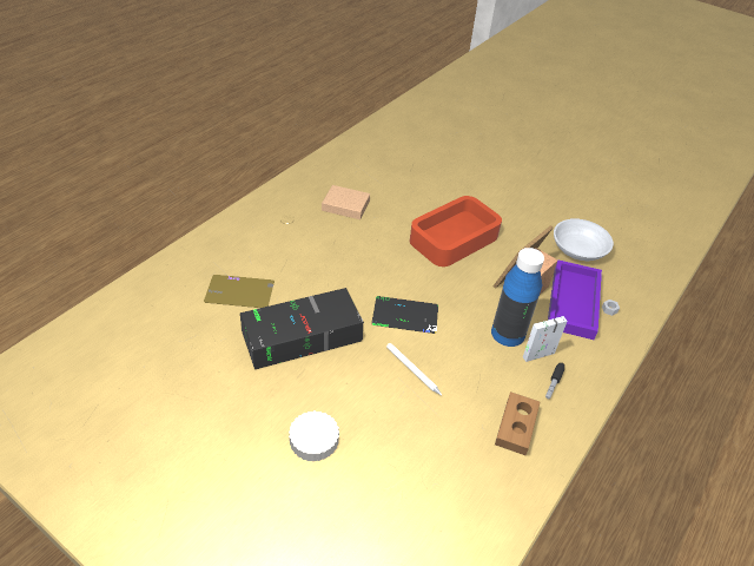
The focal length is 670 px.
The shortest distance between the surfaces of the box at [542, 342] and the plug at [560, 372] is 18 millimeters.
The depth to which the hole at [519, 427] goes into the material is 12 millimeters.
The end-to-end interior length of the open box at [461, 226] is 111 millimeters.
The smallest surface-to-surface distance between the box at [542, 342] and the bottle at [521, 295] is 19 millimeters.
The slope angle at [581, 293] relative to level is 0 degrees.
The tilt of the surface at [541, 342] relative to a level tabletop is 90 degrees.
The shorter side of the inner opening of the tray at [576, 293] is 51 millimeters.
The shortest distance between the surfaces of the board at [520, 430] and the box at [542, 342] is 65 millimeters.
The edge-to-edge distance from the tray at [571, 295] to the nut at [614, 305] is 7 millimeters.
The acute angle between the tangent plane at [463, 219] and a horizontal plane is 1 degree.
